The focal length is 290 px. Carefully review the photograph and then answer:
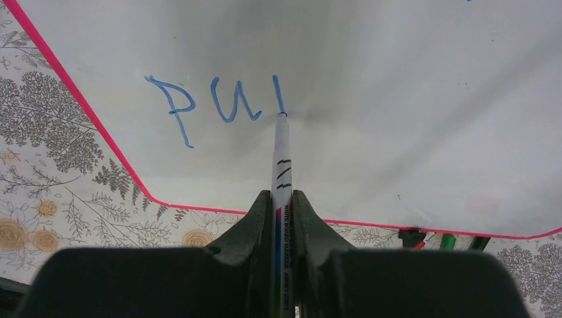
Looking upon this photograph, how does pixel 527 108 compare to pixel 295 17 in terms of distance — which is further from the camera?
pixel 527 108

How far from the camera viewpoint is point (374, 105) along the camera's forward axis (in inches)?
6.35

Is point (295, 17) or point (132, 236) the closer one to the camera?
point (295, 17)

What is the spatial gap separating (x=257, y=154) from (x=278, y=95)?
6.2 centimetres

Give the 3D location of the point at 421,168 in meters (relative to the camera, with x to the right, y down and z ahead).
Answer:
(0.102, 0.005, 0.212)

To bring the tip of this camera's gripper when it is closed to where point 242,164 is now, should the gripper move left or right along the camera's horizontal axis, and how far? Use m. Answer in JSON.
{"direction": "left", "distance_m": 0.031}

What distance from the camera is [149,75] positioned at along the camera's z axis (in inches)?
6.04

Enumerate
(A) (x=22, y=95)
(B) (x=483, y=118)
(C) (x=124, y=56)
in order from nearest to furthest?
(C) (x=124, y=56) < (B) (x=483, y=118) < (A) (x=22, y=95)

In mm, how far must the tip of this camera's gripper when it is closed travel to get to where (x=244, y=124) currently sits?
59

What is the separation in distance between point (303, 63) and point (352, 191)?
0.141m

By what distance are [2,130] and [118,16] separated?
29.2cm

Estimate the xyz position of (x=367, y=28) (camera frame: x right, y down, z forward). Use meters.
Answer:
(0.036, -0.058, 0.123)

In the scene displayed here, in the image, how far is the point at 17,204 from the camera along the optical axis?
0.318m

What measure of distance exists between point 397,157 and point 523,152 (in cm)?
7.9

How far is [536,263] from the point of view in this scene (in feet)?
1.129

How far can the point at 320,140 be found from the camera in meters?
0.191

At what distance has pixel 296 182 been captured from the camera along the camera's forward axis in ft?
0.791

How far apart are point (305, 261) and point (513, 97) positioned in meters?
0.152

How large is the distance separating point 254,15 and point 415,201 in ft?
0.697

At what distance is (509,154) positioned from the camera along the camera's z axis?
191 mm

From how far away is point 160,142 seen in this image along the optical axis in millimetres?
205

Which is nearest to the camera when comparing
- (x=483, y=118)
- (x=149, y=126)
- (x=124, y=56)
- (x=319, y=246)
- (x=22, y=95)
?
(x=319, y=246)

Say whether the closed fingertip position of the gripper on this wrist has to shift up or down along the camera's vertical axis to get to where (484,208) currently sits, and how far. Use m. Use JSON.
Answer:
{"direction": "down", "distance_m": 0.024}

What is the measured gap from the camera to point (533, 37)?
4.77 inches

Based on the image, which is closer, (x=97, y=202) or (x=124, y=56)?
(x=124, y=56)

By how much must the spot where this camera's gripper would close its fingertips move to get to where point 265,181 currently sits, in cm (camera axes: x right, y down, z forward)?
(-1.5, -0.2, 9.6)

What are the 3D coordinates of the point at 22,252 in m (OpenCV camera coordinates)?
(-0.302, 0.104, 0.328)
